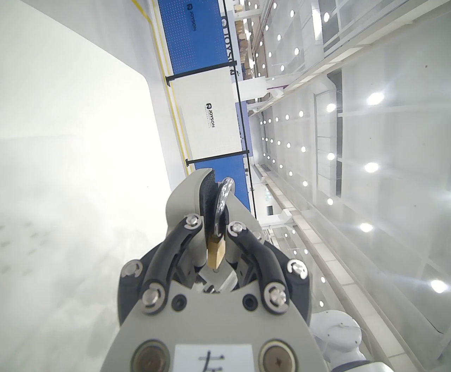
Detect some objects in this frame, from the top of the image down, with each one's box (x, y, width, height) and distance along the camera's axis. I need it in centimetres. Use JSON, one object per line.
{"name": "blue partition panel", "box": [158, 0, 70, 74], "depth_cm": 215.8}
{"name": "ceiling light", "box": [367, 92, 17, 13], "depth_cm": 297.6}
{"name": "blue partition panel", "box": [194, 155, 56, 55], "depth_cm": 296.2}
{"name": "ceiling light", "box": [364, 162, 15, 11], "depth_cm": 339.2}
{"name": "ceiling light", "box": [360, 223, 13, 9], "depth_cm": 369.1}

